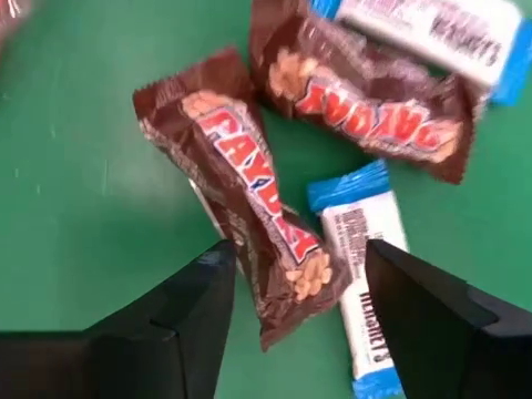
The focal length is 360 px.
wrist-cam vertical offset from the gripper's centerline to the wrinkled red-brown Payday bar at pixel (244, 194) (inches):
0.7 up
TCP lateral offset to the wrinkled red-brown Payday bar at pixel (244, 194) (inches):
0.8 left
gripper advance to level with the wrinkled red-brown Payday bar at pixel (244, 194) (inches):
0.3
